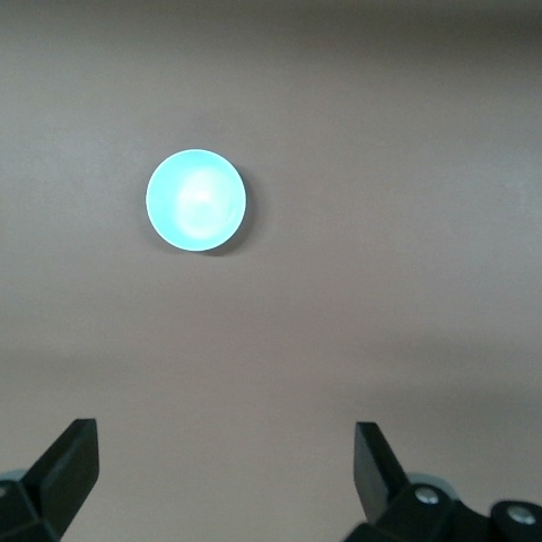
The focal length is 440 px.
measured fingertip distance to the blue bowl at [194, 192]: 43.2 centimeters
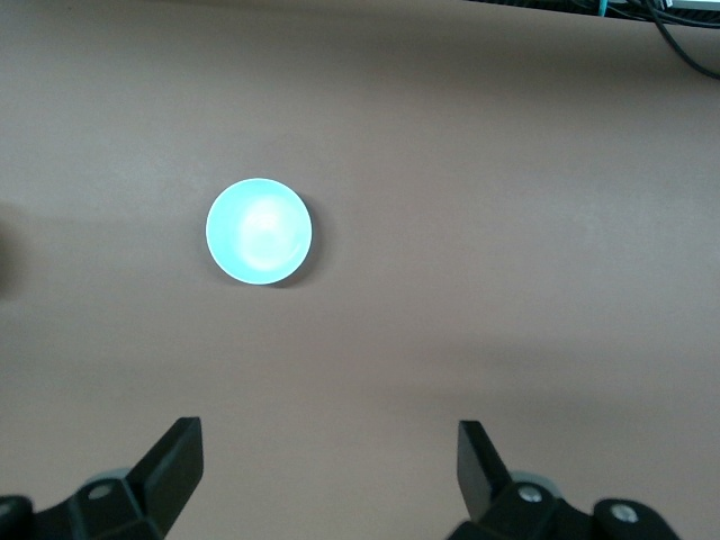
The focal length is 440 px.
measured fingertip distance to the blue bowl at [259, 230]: 40.0 centimeters
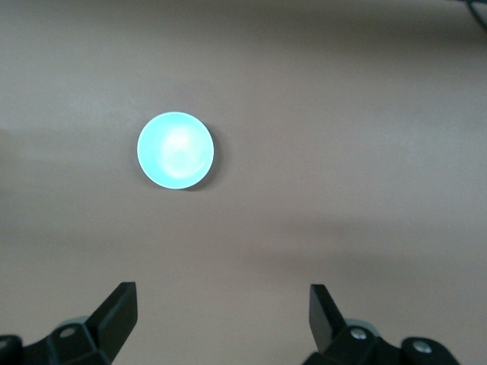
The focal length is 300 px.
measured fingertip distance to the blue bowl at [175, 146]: 37.2 centimeters
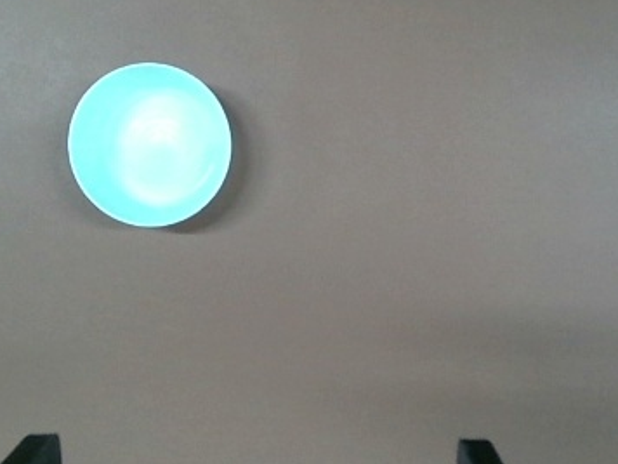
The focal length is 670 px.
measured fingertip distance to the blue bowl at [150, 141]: 40.0 centimeters
